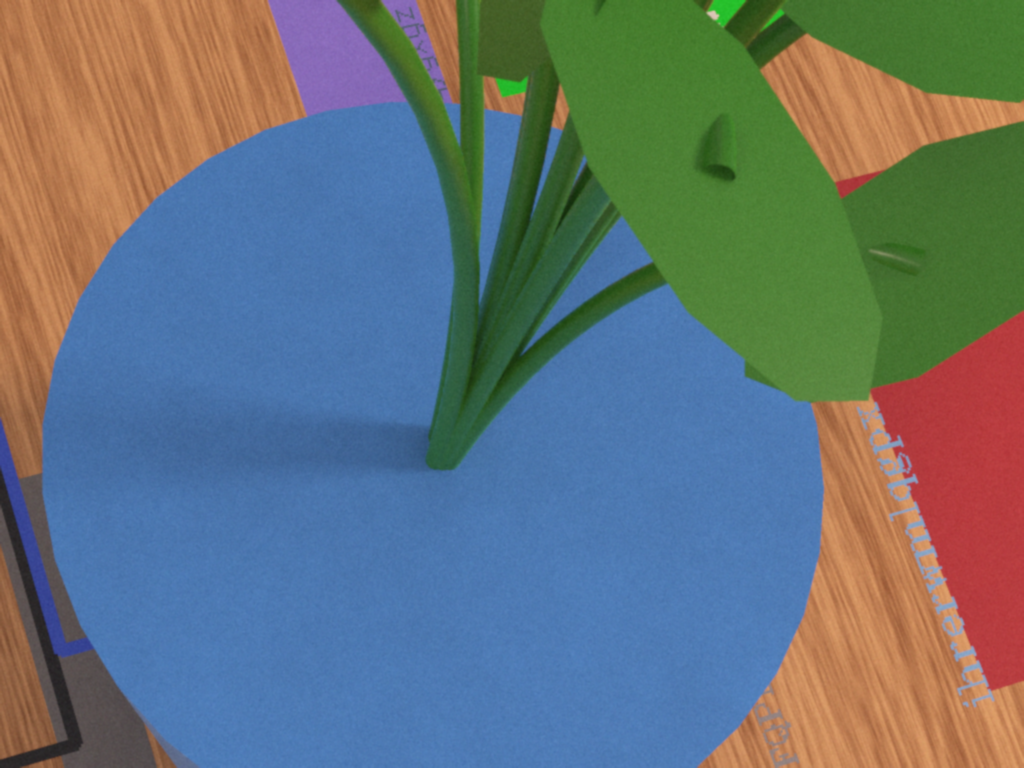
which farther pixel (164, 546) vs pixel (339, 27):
Pixel (339, 27).
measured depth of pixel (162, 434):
0.464 meters.
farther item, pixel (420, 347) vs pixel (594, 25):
Pixel (420, 347).
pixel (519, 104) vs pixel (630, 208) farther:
Pixel (519, 104).
